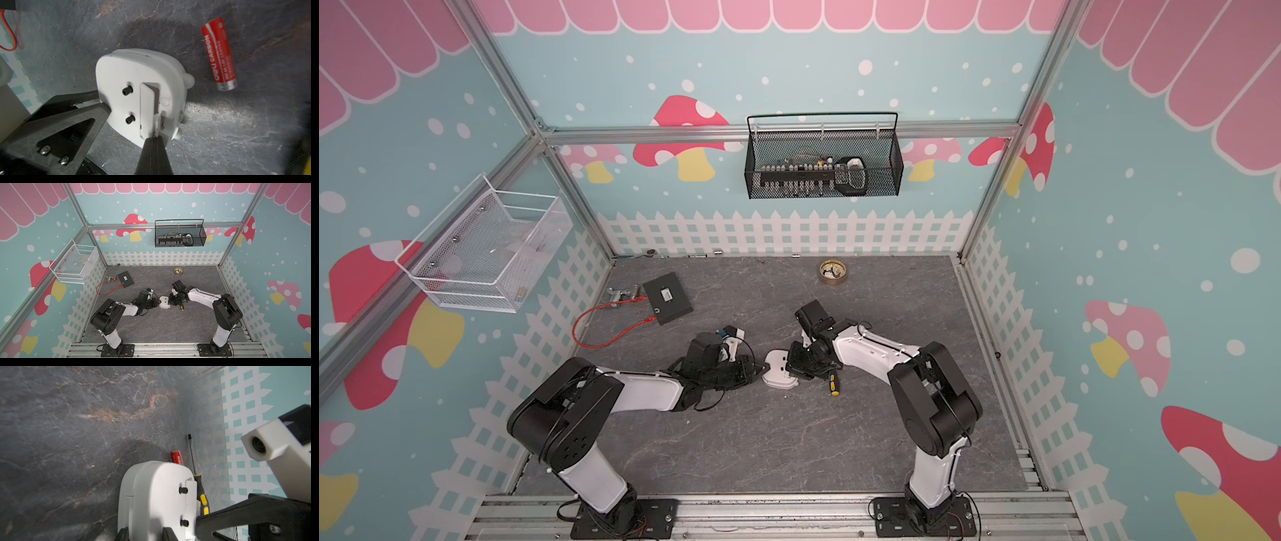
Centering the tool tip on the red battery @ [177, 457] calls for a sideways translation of 0.051 metres right.
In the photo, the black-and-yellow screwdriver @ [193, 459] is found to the right of the gripper.
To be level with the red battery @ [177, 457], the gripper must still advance 0.108 metres.
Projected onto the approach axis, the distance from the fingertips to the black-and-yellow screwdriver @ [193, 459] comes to 0.153 metres.
